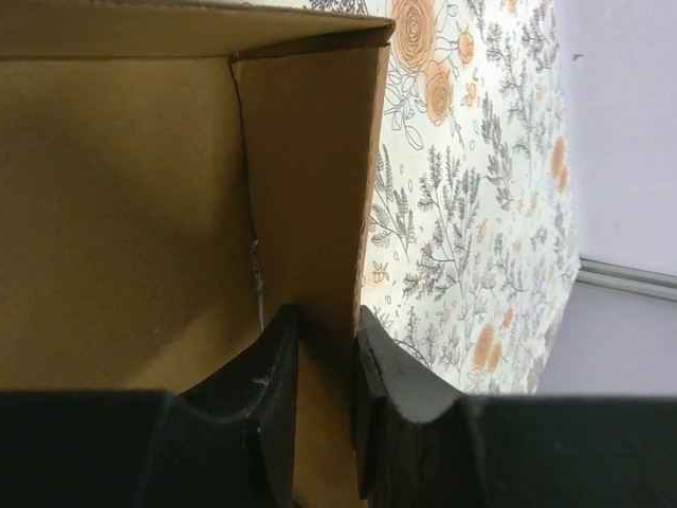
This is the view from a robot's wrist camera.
Q: Find the depth of pixel (26,22). Measure in millimetres. Leave out the unit.
A: 73
Q: Give the 3D distance separating pixel (10,119) and pixel (617,165). Measure in millimetres. Leave out the unit.
A: 554
Q: Pixel (343,243) from pixel (113,105), distance in millimetres? Leave out the unit.
A: 65
Q: Tell me how far into the scene pixel (318,107) sits, measured from the camera. Measure in millimetres. Leave out the unit.
A: 107
Q: how far away is pixel (343,243) from the camera in this shot
Measure in millimetres. Leave out the unit.
A: 115
Q: Need depth of pixel (113,105) from the camera. Measure in millimetres. Leave out the unit.
A: 109
Q: Depth estimate for pixel (617,165), please. Measure in millimetres. Leave out the unit.
A: 500
Q: Which has the larger distance to the camera, pixel (544,135) or pixel (10,119)?
A: pixel (544,135)
